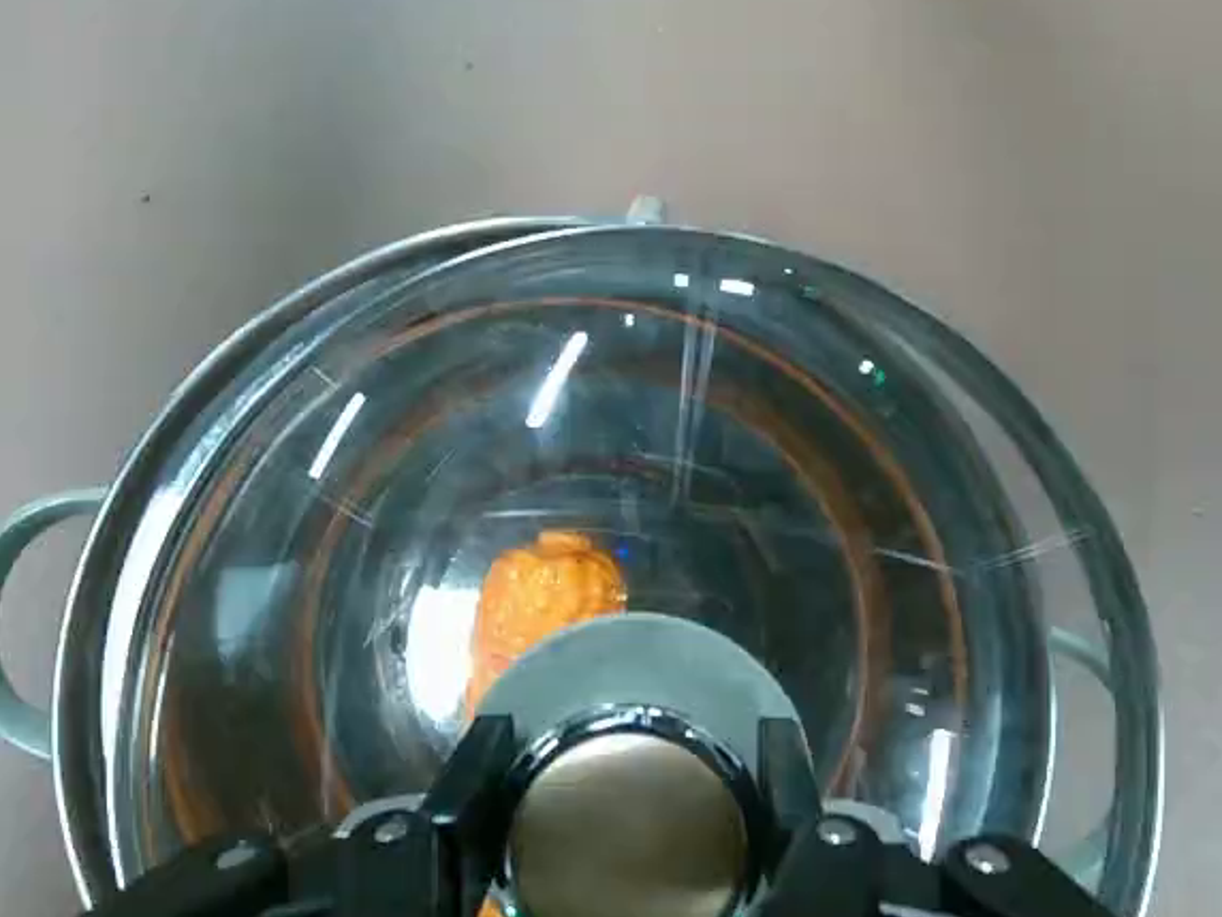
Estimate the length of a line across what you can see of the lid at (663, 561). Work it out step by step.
Real size ≈ 22.1 cm
Edge pixels: (126, 542), (1130, 579)
Size in the image = √((1130 − 126)² + (579 − 542)²) = 1005 px
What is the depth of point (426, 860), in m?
0.10
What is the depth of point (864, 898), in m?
0.09
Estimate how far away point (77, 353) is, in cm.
33.0
